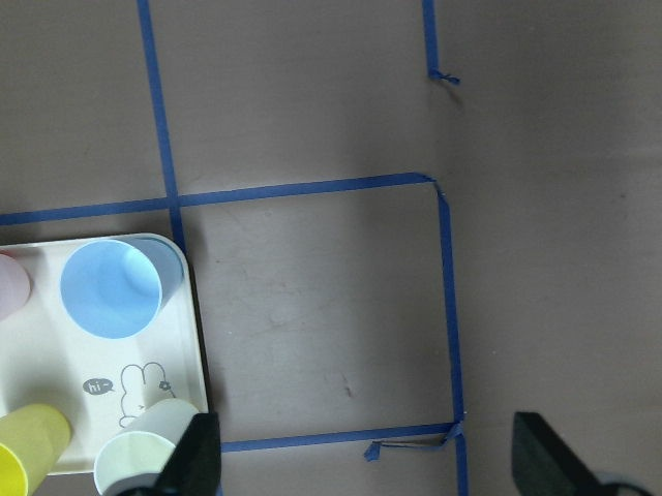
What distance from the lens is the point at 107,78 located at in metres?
0.41

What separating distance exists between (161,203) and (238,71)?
133mm

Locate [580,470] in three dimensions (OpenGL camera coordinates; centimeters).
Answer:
(5.8, -5.2, -11.3)

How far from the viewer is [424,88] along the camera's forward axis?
41.3 cm

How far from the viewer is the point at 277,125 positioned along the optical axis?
1.370ft

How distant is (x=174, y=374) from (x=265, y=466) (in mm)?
126

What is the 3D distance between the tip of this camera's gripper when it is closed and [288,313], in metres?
0.29

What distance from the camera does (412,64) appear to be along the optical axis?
41.0 cm

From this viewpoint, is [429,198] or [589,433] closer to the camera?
[429,198]

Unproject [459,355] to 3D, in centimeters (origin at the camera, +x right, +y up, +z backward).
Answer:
(11.8, -9.9, -44.8)

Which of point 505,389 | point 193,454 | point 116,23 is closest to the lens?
point 193,454

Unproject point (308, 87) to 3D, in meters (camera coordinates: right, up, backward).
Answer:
(-0.021, 0.140, -0.413)

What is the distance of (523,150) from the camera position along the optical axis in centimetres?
42.0

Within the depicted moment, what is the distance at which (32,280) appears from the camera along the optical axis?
0.44 metres

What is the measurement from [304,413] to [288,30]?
13.62 inches

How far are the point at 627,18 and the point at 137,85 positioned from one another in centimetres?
42.2

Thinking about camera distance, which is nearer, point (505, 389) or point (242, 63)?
point (242, 63)

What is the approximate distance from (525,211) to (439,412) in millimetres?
204

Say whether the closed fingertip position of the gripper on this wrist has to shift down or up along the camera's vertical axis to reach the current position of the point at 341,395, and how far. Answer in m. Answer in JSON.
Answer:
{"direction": "down", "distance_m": 0.080}

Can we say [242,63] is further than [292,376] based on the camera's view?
No

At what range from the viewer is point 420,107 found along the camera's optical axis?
0.41 meters

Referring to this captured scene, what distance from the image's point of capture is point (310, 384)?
17.81 inches

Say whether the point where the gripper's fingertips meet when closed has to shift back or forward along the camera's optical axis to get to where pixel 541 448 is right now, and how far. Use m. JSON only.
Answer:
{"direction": "back", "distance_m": 0.035}

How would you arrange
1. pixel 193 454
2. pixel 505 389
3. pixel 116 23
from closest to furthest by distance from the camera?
1. pixel 193 454
2. pixel 116 23
3. pixel 505 389

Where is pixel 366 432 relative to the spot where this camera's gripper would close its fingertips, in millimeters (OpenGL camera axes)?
(19, -117, -298)

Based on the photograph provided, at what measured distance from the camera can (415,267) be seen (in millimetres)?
436

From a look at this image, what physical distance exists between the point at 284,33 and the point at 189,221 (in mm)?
183
